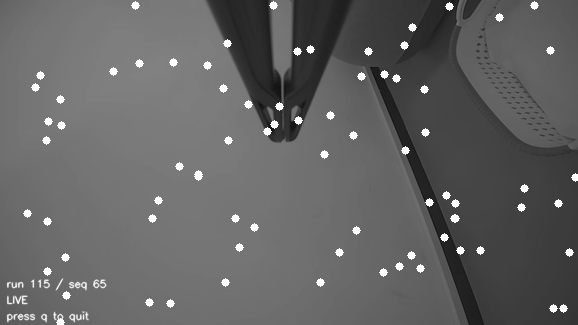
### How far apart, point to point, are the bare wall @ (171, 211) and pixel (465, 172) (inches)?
About 31.6 inches.

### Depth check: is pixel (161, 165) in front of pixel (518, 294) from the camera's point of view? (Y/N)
N

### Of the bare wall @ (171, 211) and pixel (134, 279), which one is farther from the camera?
That would be the bare wall @ (171, 211).

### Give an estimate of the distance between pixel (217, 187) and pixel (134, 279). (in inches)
Just about 11.6 inches.

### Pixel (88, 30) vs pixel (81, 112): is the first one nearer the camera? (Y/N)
N

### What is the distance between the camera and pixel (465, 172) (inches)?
Close to 22.3 inches.

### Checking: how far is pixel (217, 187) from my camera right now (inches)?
Around 25.9 inches.

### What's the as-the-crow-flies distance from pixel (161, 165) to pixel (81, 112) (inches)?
About 16.3 inches, straight-line.

